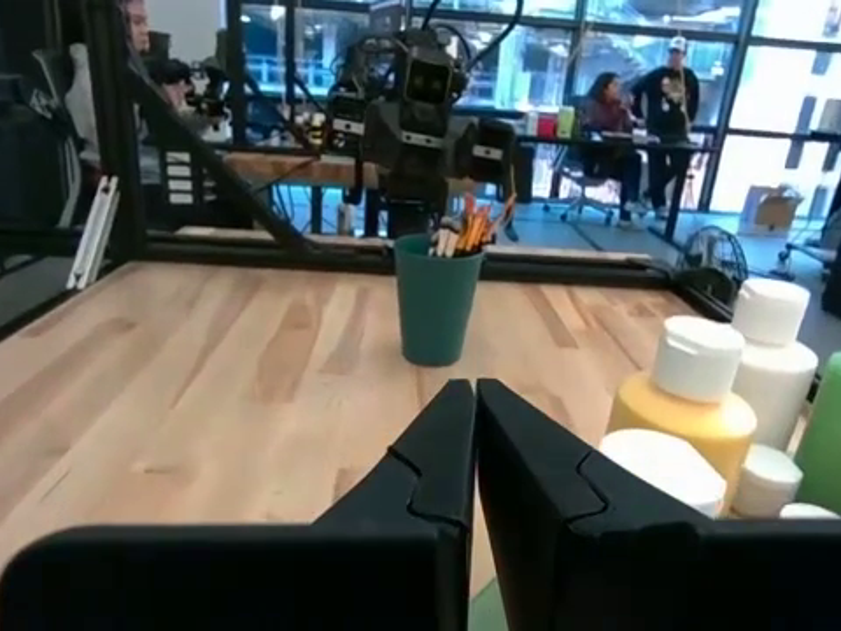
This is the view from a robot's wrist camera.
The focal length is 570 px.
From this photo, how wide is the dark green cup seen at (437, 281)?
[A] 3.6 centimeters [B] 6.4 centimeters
B
